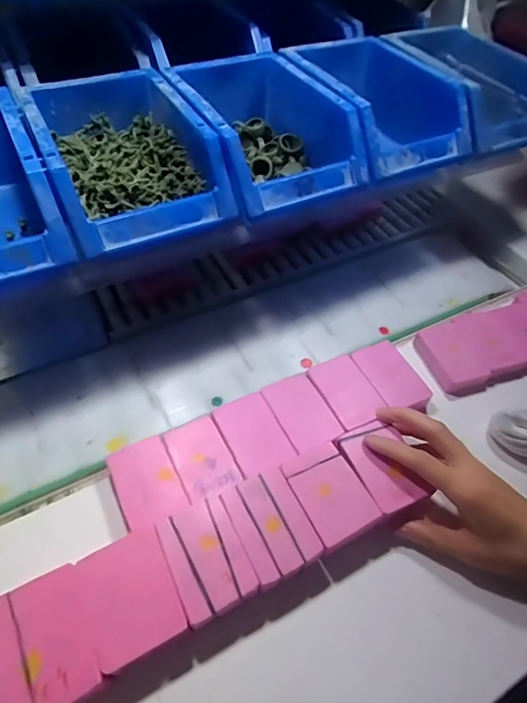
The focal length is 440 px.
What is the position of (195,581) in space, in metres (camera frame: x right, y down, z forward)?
(-0.044, 0.147, 0.280)

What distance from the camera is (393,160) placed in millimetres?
391

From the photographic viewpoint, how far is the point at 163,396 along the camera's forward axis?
39.3 centimetres

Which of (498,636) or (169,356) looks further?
(169,356)

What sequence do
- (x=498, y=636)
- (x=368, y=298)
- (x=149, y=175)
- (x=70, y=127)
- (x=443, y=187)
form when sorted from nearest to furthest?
(x=498, y=636)
(x=149, y=175)
(x=70, y=127)
(x=368, y=298)
(x=443, y=187)

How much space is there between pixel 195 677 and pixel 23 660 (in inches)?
3.98

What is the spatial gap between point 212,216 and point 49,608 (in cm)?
28.8

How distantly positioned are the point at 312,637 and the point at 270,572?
54mm

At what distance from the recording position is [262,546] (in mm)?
295

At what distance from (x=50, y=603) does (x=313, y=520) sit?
0.17m

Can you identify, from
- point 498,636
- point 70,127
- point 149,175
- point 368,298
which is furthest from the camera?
point 368,298

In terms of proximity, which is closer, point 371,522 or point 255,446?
point 371,522

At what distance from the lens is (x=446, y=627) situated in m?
0.30

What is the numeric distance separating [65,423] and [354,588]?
26.3 centimetres

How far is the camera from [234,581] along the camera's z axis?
0.923 ft

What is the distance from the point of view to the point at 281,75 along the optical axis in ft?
1.41

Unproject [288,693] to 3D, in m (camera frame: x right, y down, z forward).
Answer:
(0.016, 0.215, 0.274)

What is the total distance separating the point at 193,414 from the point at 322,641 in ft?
0.64

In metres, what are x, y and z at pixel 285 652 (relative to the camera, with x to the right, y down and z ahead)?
(0.014, 0.197, 0.286)

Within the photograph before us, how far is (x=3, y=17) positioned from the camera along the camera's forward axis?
455mm

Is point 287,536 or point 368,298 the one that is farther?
point 368,298

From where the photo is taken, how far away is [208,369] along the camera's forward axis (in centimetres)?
41.3

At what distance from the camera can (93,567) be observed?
0.931ft
